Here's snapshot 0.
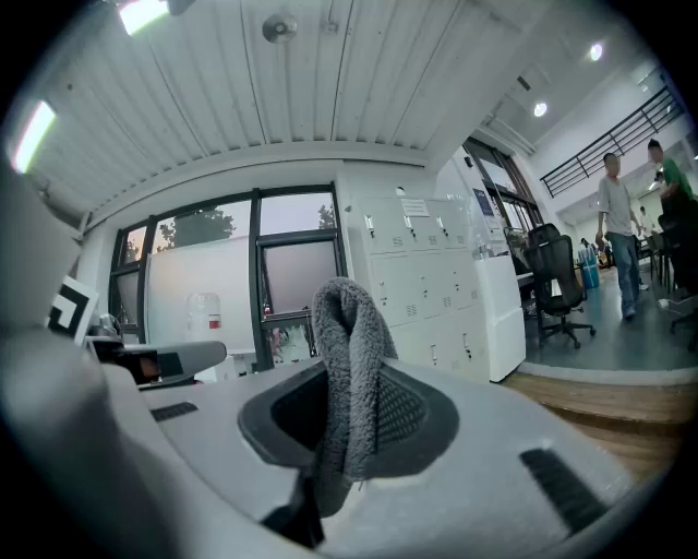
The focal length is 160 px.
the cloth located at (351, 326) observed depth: 0.10 metres
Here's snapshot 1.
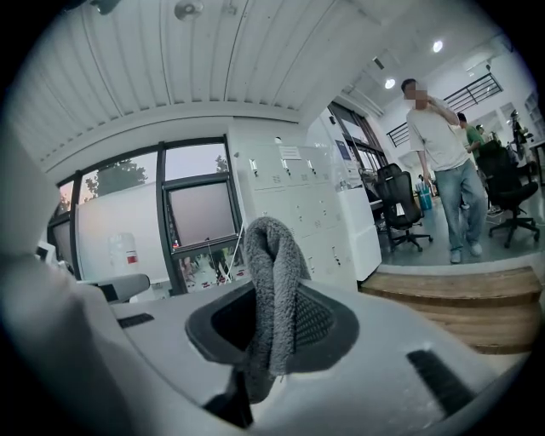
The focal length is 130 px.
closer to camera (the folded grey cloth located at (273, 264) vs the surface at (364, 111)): the folded grey cloth located at (273, 264)
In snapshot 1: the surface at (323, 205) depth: 1.20 metres
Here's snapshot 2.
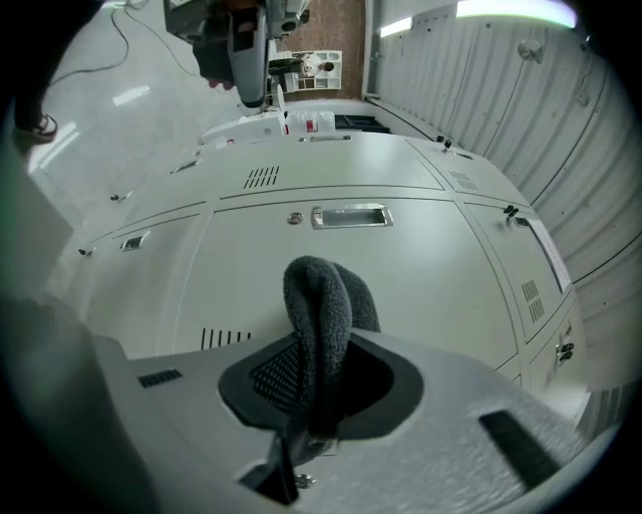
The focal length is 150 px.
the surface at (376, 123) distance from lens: 2.69 metres
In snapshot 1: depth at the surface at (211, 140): 1.67 metres
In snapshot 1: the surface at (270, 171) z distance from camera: 1.05 metres
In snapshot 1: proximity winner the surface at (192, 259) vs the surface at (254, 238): the surface at (254, 238)
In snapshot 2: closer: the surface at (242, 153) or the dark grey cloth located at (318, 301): the dark grey cloth located at (318, 301)
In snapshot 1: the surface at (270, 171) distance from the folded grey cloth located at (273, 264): 1.04 metres
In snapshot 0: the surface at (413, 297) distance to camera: 1.01 metres
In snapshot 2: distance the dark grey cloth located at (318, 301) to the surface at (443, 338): 0.14 metres
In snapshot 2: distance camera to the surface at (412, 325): 0.13 metres
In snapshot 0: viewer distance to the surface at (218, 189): 1.54 metres
